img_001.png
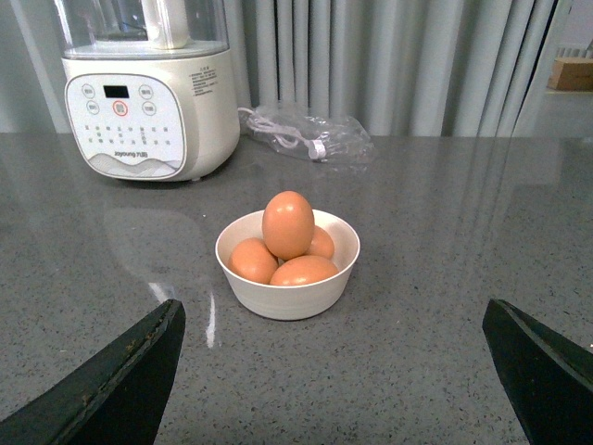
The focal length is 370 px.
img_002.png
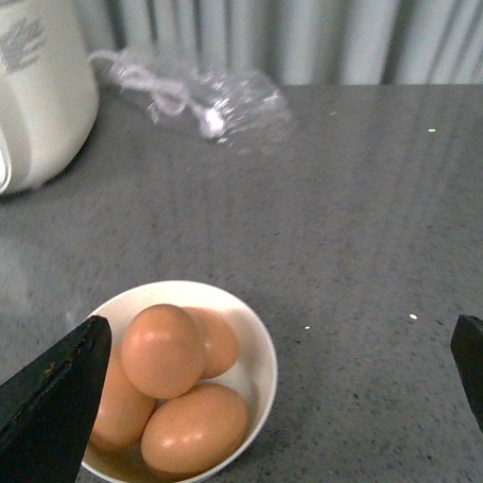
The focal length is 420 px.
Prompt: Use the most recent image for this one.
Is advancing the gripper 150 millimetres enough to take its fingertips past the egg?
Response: Yes.

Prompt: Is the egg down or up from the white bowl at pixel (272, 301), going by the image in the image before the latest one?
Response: Up.

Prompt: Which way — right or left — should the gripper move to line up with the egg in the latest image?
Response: Left.

